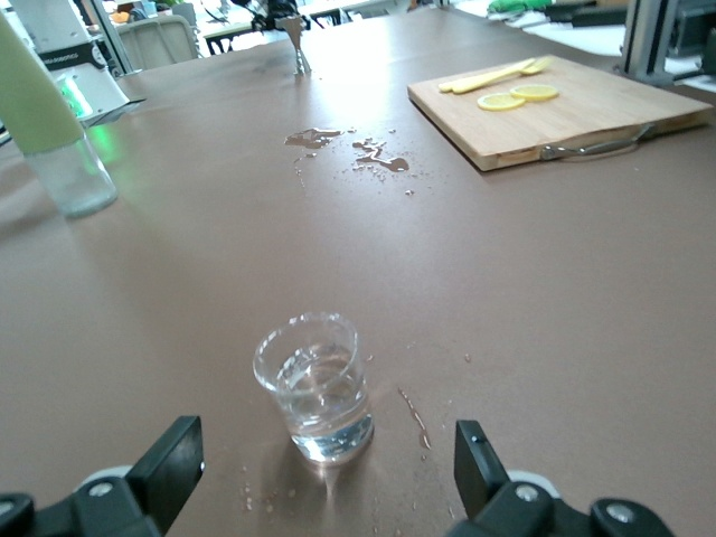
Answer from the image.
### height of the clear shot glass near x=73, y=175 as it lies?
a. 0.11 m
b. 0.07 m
b

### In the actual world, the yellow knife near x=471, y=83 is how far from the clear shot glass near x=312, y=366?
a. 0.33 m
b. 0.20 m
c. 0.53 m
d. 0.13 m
c

